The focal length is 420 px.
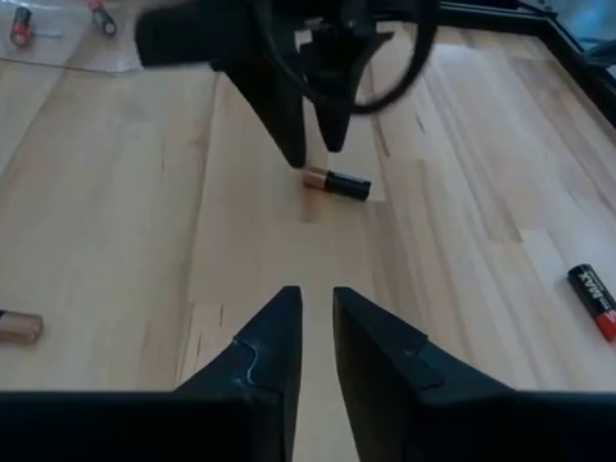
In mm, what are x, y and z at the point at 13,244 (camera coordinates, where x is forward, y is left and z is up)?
(237, 178, -8)

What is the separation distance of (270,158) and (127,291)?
149 mm

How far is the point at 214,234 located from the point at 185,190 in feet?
0.145

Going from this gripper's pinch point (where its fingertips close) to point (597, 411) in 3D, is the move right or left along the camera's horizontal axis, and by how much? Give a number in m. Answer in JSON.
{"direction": "right", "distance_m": 0.023}

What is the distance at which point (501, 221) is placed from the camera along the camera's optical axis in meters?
0.320

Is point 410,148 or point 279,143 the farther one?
point 410,148

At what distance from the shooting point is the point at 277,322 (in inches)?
3.24

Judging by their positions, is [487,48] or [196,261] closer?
[196,261]

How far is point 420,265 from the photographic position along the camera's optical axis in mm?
280

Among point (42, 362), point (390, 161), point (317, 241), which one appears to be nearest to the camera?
point (42, 362)

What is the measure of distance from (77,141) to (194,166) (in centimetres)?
9.2

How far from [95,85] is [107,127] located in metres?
0.062

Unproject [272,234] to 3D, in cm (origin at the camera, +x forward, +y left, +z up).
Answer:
(27.6, 2.4, -0.2)

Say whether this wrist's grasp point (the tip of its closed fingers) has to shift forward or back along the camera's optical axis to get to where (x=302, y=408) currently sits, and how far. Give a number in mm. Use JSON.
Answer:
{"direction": "forward", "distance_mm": 99}

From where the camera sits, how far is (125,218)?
0.264 metres

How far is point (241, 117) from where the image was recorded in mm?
351

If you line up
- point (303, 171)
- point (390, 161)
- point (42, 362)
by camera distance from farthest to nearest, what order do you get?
point (390, 161), point (303, 171), point (42, 362)

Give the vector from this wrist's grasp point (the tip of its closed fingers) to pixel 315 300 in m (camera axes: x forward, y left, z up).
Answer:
(0.139, -0.003, -0.022)

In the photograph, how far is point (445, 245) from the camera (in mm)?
294

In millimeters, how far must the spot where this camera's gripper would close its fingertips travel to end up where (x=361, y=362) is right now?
31

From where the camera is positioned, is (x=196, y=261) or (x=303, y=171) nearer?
(x=196, y=261)

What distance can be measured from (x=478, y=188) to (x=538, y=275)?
0.269 ft

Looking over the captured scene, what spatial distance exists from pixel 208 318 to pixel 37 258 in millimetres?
110

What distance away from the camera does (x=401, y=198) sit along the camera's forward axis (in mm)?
318

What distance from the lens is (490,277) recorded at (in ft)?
0.930

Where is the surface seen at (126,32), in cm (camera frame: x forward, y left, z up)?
(40.6, 18.3, 20.0)

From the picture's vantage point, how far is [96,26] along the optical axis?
40.5cm
